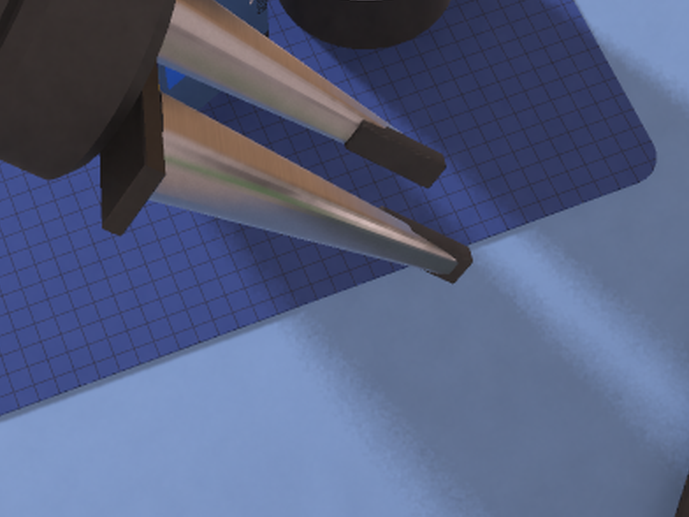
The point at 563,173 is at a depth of 784mm.
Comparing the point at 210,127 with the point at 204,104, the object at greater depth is the point at 204,104.
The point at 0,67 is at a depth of 421mm.
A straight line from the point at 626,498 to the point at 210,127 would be 339mm long.
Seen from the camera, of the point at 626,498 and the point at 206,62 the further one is the point at 626,498.
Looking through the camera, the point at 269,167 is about 451mm away.
